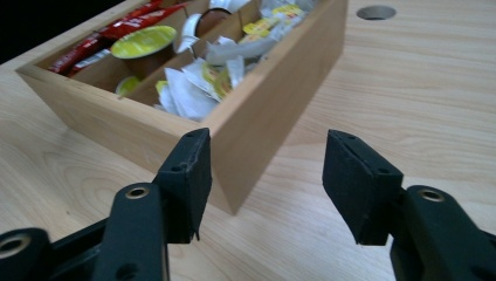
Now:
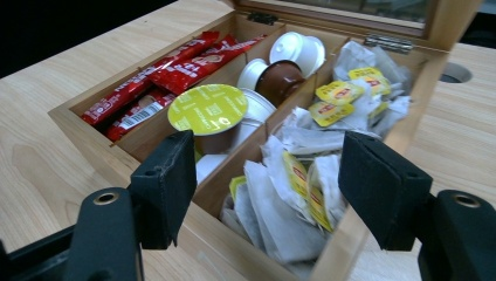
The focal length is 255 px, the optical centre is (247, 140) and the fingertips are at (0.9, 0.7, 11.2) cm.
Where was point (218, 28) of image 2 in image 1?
out of view
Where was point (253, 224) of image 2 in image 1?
[172, 107]
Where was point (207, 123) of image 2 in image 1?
[141, 49]
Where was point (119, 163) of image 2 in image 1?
[73, 87]
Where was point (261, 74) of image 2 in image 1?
[198, 22]
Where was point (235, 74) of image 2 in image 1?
[178, 26]
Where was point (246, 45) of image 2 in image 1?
[186, 3]
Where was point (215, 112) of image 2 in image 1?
[148, 42]
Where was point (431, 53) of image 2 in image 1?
out of view
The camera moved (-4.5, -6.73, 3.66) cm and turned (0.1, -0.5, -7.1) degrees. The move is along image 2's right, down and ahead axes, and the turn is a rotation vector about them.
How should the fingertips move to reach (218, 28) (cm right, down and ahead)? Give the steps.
Same point in image 1: out of view, so can't triangulate
Depth ≈ 28.4 cm
Right of the camera = (x − centre x) × depth ÷ focal length = (218 − 247) × 28.4 ÷ 255 = -3.2 cm
Down from the camera = (y − centre y) × depth ÷ focal length = (28 − 140) × 28.4 ÷ 255 = -12.5 cm
Offset = (right, down, depth) − fingertips = (-3.2, -12.5, 28.4) − (0.9, 0.7, 11.2) = (-4.1, -13.2, 17.2) cm
If I closed now, would that point be between the fingertips? no
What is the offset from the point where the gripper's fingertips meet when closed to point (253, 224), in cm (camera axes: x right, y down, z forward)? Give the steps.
Same point in image 1: (172, 107)
Lens distortion: small
With the camera's turn undone = (172, 107) rotated by (-0.1, 0.5, 7.1) degrees = (179, 99)
Shift in y = 99 − 224 = -125 px
Pixels from centre = 99 − 140 = -41 px
Depth = (focal length × move down − pixels from centre × move ahead) ÷ shift = (255 × (-6.73) − (-41) × 3.66) ÷ (-125) = (-1716.15 − (-150.06)) ÷ (-125) = -1566.09 ÷ (-125) = 12.5 cm
Right of the camera = (x − centre x) × depth ÷ focal length = (253 − 247) × 12.5 ÷ 255 = 0.3 cm
Down from the camera = (y − centre y) × depth ÷ focal length = (224 − 140) × 12.5 ÷ 255 = 4.1 cm
Offset = (right, down, depth) − fingertips = (0.3, 4.1, 12.5) − (0.9, 0.7, 11.2) = (-0.6, 3.4, 1.3) cm
If I closed now, would that point be between the fingertips? no
